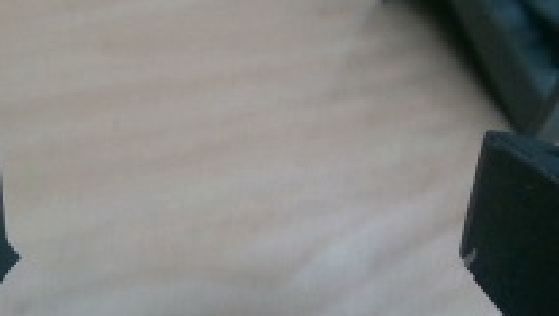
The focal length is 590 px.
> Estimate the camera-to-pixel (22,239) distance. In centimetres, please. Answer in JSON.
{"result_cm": 16}
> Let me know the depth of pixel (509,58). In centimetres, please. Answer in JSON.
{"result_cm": 20}
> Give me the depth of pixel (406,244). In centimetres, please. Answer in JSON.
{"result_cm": 18}
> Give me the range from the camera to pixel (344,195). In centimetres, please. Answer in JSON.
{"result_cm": 18}
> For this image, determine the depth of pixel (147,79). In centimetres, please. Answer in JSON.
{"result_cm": 20}
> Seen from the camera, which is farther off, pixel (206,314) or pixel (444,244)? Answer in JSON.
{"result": "pixel (444,244)"}
